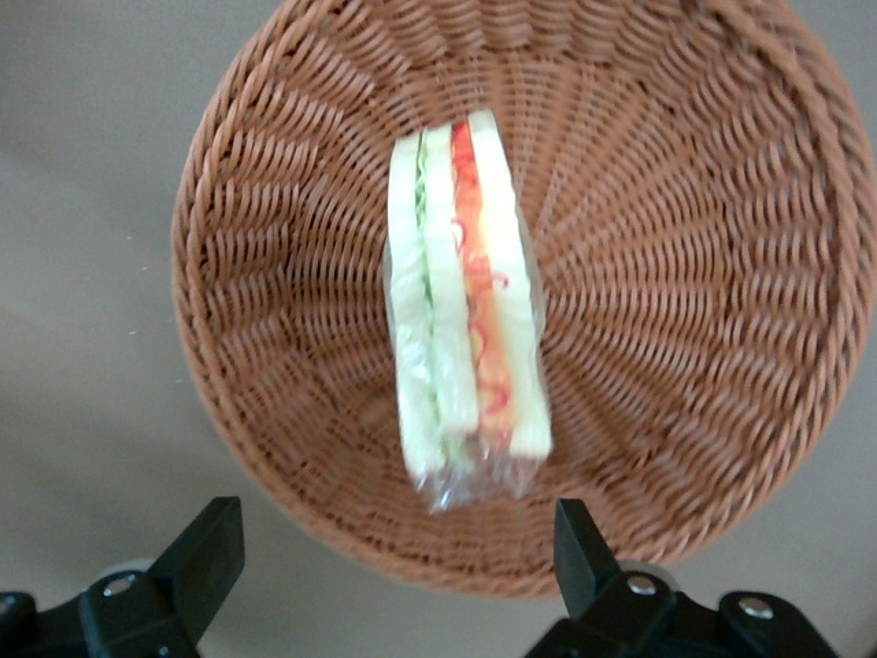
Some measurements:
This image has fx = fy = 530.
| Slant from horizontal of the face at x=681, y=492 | 60 deg |
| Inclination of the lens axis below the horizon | 75 deg |
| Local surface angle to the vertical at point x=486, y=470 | 77 deg |
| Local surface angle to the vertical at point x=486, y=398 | 53 deg |
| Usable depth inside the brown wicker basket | 0.045 metres |
